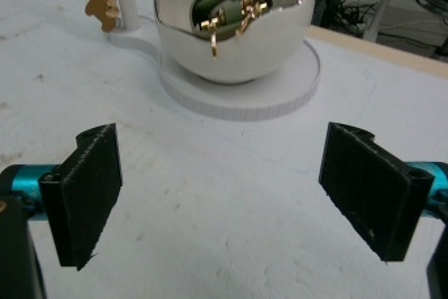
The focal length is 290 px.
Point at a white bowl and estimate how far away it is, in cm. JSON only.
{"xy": [255, 52], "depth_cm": 21.5}
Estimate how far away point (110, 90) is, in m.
0.28
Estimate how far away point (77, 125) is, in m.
0.25
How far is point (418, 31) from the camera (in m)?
1.62
